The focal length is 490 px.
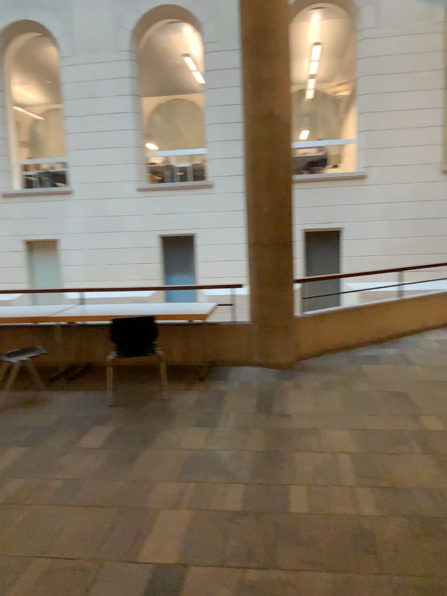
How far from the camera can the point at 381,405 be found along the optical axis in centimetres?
417

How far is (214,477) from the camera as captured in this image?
3.11 metres

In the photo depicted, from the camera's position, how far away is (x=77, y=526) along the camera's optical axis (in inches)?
104

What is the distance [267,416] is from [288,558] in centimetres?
178

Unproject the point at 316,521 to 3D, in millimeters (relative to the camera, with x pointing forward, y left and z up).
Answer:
(2586, -482, -1178)

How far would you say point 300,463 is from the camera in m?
3.24

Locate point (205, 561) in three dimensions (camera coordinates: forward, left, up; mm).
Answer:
(2332, 92, -1249)

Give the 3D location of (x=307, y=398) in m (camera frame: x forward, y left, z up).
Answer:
(4.45, -0.75, -0.92)

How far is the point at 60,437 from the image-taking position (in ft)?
12.5

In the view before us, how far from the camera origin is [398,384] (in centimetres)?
466

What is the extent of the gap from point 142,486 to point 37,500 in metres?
0.61

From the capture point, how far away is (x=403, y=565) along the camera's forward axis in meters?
2.23

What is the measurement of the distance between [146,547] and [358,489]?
4.11ft

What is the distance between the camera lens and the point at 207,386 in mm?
4938

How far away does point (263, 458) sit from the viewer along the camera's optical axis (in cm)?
333
